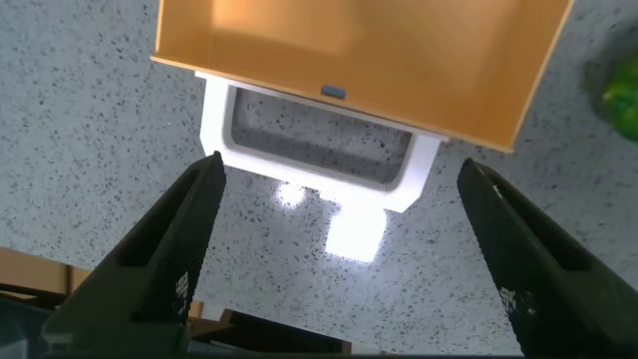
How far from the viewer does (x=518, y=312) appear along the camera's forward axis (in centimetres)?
8.9

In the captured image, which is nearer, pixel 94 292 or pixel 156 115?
pixel 94 292

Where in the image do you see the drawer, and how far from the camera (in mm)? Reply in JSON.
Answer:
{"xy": [379, 50], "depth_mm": 215}

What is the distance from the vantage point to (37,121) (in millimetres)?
256

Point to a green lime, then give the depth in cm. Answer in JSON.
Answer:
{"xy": [617, 85], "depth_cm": 17.9}

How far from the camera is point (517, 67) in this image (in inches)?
7.00

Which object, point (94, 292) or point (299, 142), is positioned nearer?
point (94, 292)

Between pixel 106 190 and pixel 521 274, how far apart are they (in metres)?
0.29

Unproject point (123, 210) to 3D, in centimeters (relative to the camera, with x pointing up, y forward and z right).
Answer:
(-2.3, 26.9, -16.2)

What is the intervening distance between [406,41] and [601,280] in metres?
0.18

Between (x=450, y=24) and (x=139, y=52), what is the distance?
21.7 centimetres

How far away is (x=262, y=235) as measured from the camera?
261 mm

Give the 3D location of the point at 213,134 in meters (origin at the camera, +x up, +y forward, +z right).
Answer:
(0.032, 0.208, -0.066)

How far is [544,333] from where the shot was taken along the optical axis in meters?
0.08

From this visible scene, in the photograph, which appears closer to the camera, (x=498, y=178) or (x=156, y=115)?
(x=498, y=178)

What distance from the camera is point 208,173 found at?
0.363 ft

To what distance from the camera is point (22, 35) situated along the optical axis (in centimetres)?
23.9

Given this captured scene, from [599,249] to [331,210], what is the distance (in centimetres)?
19.8

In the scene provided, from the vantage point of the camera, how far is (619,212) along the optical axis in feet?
0.74
